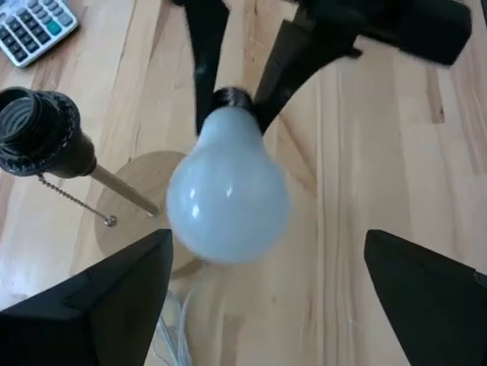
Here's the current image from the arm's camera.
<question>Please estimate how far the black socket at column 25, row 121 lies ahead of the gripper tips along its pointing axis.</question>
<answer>0.07 m</answer>
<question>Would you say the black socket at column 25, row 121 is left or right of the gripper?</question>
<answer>left</answer>
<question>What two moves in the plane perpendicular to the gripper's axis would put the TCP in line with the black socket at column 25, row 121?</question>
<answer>left: 0.12 m and up: 0.03 m</answer>
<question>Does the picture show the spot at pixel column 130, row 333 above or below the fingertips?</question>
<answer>below</answer>
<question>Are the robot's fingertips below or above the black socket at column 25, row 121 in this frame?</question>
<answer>below</answer>
